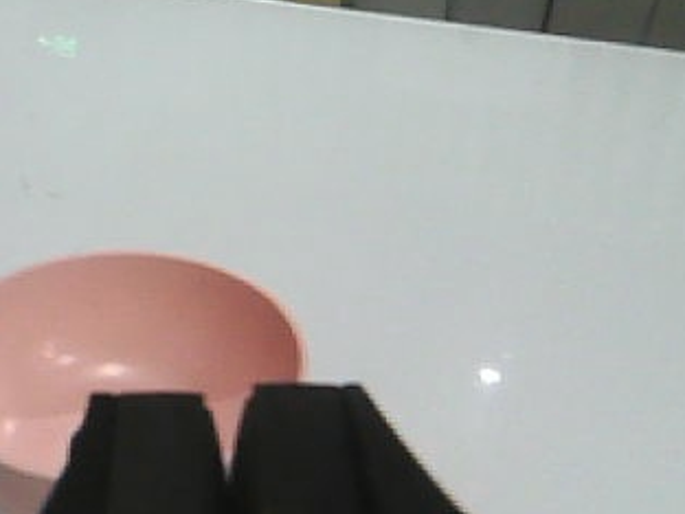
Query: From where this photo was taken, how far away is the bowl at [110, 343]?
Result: around 430 mm
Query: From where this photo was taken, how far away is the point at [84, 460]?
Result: around 97 mm
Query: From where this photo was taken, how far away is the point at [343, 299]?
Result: around 536 mm
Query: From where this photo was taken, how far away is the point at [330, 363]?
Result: around 488 mm
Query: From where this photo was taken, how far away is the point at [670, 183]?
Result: around 688 mm
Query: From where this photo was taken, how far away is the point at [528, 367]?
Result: around 506 mm
